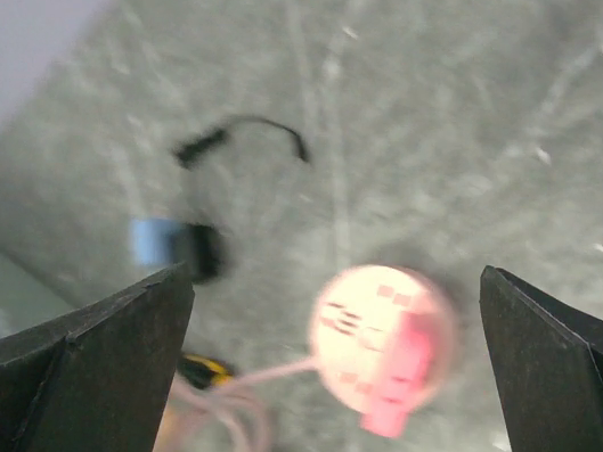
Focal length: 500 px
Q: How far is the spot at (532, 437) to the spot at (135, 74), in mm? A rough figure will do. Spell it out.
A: five hundred fifty-nine millimetres
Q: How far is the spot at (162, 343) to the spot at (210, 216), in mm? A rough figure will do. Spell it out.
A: three hundred forty-eight millimetres
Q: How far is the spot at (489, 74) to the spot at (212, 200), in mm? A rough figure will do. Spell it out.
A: two hundred seventy-two millimetres
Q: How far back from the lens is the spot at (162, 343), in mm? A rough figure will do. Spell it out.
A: one hundred thirty-four millimetres
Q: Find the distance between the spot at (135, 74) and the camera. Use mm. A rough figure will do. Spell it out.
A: five hundred sixty-four millimetres
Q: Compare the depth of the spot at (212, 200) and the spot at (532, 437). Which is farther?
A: the spot at (212, 200)
